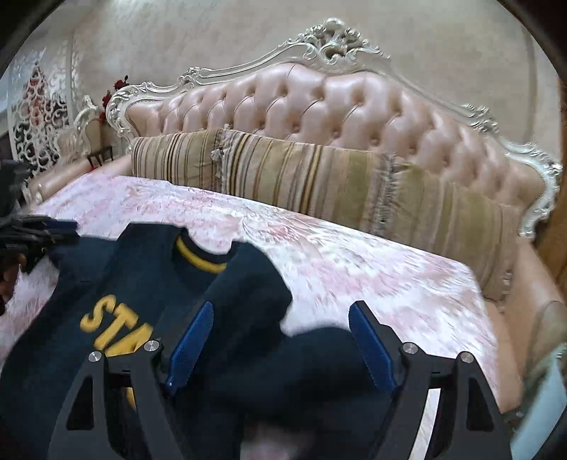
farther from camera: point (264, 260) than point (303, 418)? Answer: Yes.
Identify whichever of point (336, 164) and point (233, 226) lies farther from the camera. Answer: point (336, 164)
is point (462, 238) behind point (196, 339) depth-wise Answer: Yes.
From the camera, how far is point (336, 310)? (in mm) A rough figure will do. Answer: 243
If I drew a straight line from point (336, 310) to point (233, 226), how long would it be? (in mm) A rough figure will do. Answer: 212
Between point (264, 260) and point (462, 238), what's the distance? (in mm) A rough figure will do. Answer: 611
